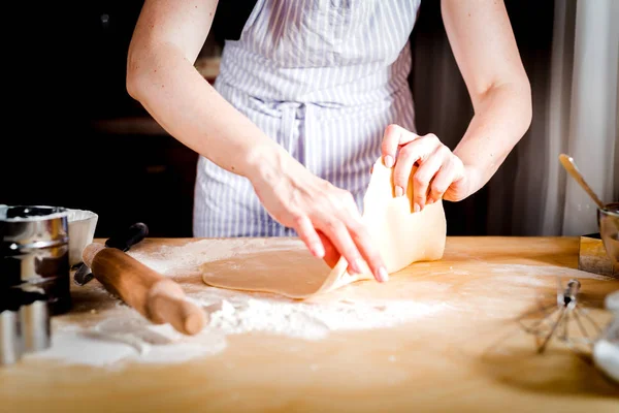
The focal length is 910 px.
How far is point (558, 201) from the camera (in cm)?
178.5
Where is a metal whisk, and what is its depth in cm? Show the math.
Location: (562, 320)
Endpoints: (520, 323), (591, 318)
Span in pixels = √((591 - 520)² + (323 - 318)²) = 71 px
Real span ≈ 8.2 cm
Depth = focal length · real span / span in pixels = 910 · 8.2 / 71 = 105.1 cm
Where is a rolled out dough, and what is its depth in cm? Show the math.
Location: (317, 275)
Endpoints: (212, 285), (443, 213)
Span in pixels = √((443 - 212)² + (285 - 213)²) = 242 px
Real span ≈ 33.2 cm
Depth = focal length · real span / span in pixels = 910 · 33.2 / 242 = 124.8 cm
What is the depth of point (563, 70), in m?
1.729
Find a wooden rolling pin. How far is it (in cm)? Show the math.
Location: (143, 288)
Endpoints: (84, 249), (201, 327)
Span in pixels = √((201 - 84)² + (327 - 249)²) = 141 px
Real span ≈ 16.0 cm
Depth = focal length · real span / span in pixels = 910 · 16.0 / 141 = 103.3 cm
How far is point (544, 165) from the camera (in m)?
1.836
